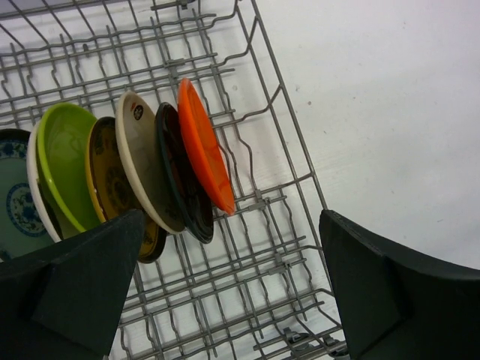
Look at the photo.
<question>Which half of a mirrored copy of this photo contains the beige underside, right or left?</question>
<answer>right</answer>
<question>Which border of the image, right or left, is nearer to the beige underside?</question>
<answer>left</answer>
